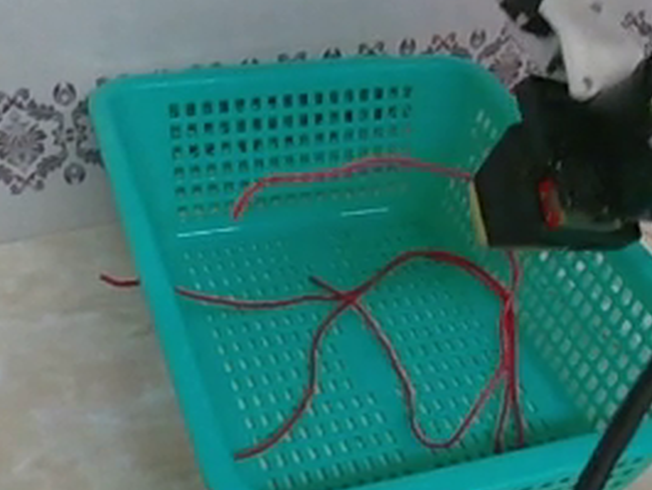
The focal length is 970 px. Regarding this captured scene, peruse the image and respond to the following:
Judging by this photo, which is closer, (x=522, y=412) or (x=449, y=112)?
(x=522, y=412)

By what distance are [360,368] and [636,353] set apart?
161 mm

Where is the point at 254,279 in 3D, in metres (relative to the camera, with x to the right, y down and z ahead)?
(-0.044, 0.023, 0.630)

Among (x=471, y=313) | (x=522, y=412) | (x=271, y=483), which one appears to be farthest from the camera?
(x=471, y=313)

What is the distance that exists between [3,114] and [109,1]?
9.2 centimetres

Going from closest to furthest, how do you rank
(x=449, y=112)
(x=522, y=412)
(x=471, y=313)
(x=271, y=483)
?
(x=271, y=483)
(x=522, y=412)
(x=471, y=313)
(x=449, y=112)

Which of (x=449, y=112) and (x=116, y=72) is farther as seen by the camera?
(x=449, y=112)

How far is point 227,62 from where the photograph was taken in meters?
0.65

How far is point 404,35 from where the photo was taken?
2.282 ft

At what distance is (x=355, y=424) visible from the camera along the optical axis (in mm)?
537

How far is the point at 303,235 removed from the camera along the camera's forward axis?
0.67m

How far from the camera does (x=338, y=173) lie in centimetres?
67.3

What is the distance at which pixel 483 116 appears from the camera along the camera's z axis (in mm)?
649

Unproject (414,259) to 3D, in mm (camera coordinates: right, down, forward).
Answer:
(61, 11, 658)

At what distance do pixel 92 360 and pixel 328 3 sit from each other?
0.28 metres

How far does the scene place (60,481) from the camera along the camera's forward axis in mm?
498

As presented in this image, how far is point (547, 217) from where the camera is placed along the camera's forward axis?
0.41m

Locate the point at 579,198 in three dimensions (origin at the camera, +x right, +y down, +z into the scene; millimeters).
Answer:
(106, -19, 400)

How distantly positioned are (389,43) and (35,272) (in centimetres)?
28.4

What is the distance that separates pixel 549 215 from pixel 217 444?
16.7 cm

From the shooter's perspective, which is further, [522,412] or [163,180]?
[163,180]

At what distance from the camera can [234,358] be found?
0.57 m

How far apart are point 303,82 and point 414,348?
18.8 centimetres
